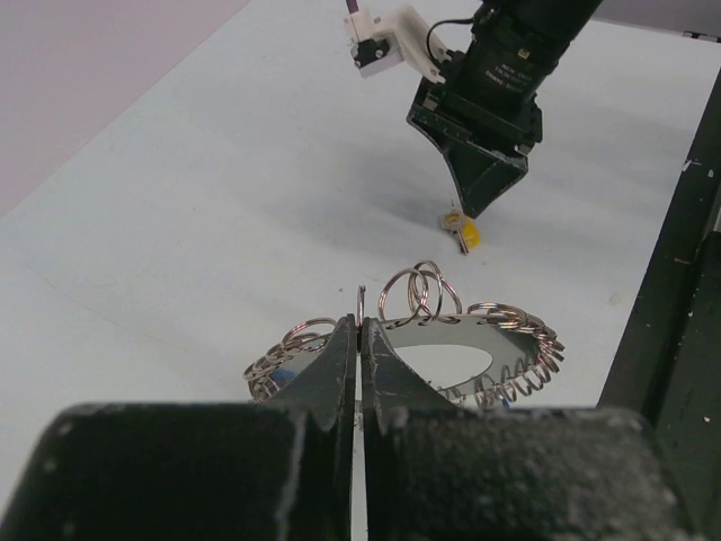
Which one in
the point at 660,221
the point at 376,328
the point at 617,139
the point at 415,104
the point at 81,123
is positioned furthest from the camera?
the point at 81,123

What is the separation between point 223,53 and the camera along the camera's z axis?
684 millimetres

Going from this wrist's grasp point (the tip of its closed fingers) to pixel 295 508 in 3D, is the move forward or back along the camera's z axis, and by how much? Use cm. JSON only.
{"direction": "back", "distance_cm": 11.2}

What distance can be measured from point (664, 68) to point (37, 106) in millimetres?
782

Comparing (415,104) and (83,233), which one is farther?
(83,233)

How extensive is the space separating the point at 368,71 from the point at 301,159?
0.23 metres

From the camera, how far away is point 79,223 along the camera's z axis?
1.754ft

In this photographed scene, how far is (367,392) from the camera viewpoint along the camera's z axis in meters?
0.09

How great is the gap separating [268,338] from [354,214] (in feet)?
0.54

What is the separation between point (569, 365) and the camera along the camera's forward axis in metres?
0.38

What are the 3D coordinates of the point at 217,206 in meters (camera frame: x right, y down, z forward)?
(-0.175, -0.080, 0.524)

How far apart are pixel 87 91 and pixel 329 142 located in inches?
13.19

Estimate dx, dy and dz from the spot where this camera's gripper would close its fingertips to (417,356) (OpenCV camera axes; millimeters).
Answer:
(50, 57, 248)

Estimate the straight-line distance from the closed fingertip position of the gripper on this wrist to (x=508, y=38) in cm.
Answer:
24.1

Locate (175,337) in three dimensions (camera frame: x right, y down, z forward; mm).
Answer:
(-190, 64, 440)

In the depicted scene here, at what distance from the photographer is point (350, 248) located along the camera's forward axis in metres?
0.47

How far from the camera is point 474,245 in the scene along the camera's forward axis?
0.45 metres

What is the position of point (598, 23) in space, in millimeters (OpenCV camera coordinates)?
(328, -351, 610)

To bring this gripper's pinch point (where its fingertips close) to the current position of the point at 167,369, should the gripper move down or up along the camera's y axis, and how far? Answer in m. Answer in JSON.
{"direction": "down", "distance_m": 0.074}

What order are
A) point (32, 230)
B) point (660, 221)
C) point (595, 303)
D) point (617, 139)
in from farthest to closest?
point (32, 230)
point (617, 139)
point (660, 221)
point (595, 303)

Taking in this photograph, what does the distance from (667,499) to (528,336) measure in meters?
0.18

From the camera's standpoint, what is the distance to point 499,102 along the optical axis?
0.32 m

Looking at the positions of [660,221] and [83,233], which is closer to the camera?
[660,221]

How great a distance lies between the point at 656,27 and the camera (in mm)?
623

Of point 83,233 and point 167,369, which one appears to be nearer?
point 167,369

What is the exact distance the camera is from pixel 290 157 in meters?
0.55

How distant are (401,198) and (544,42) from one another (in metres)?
0.23
